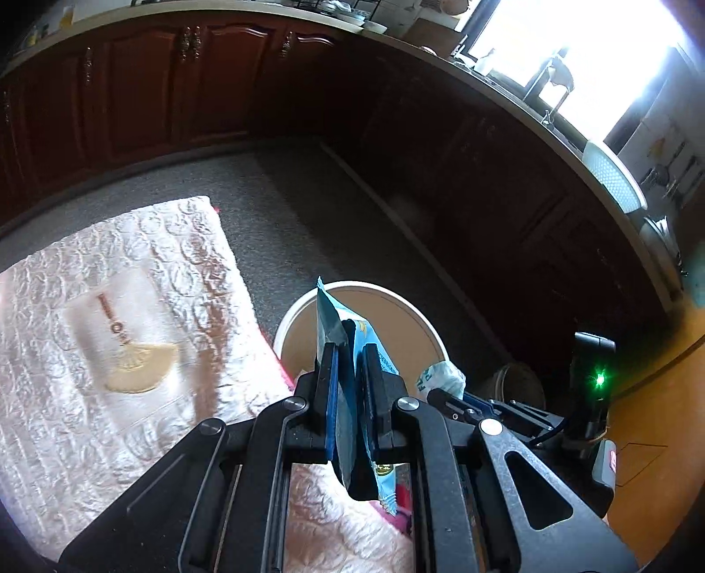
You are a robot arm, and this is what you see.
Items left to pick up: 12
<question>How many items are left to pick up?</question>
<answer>There are 12 items left to pick up.</answer>
<question>Need depth of the spot at column 291, row 456 from the camera. Answer in cm. Just the number.</question>
<answer>6.4</answer>
<question>Less than 20 cm from the camera: is that where the point @ column 352, row 423 is? (Y/N)</question>
<answer>Y</answer>
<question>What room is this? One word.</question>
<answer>Kitchen</answer>
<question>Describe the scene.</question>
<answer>A black gripper holds a blue packet above a round, pale bin on a dark grey floor. A shiny, quilted white cover lies to the left, and dark reddish-brown cabinets line the room. Bright light comes through a window above the counter near a tap.</answer>
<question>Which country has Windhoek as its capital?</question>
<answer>Namibia</answer>
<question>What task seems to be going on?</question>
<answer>The gripper seems to be dropping a blue packet into a bin.</answer>
